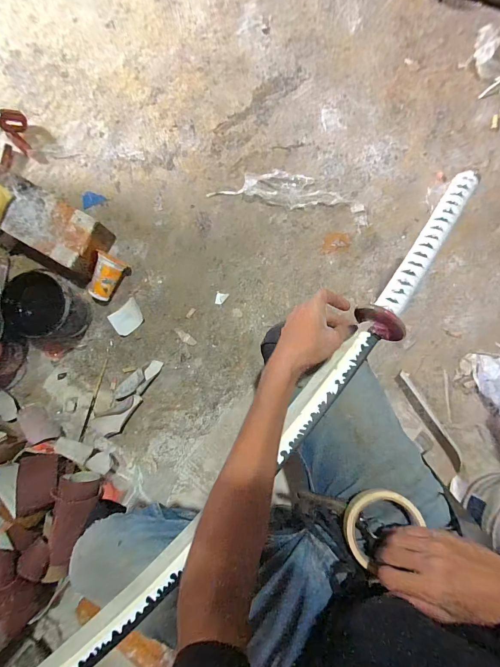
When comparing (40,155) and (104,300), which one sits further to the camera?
(40,155)

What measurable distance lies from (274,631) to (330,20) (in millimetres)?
1240

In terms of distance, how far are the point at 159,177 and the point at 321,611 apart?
2.887ft

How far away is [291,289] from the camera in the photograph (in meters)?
0.74

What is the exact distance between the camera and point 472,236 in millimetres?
758

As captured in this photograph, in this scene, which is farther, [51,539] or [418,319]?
[418,319]

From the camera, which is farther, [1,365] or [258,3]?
[258,3]

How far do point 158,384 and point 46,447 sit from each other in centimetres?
25.3

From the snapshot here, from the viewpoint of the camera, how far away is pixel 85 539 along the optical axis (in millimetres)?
393

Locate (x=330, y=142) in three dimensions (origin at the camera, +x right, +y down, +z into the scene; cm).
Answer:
(19.3, -45.2, 79.1)

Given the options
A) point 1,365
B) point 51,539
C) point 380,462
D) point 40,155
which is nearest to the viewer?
point 380,462

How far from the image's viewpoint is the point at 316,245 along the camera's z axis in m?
0.76

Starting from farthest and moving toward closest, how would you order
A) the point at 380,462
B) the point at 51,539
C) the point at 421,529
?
the point at 51,539 > the point at 380,462 > the point at 421,529

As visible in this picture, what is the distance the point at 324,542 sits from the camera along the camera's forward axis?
1.312 feet

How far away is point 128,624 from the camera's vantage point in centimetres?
36.1

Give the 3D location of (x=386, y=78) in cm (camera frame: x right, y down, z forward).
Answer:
(33.4, -61.3, 81.1)

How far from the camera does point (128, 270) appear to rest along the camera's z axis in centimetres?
75.0

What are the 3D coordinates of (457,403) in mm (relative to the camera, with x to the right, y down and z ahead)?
(478, 165, 708)

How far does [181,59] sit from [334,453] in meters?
0.97

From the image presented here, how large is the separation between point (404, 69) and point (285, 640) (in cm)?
116.2

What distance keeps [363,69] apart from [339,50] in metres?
0.07

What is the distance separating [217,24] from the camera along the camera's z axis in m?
0.84

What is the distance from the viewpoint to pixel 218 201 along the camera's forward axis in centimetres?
77.7
